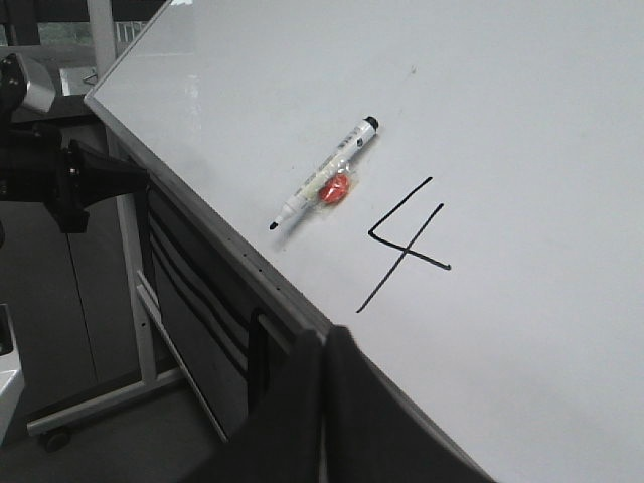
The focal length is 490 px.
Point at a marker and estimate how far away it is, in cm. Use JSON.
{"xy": [365, 130], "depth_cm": 42.0}
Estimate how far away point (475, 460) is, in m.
0.27
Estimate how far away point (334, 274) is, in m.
0.39
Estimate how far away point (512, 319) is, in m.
0.29
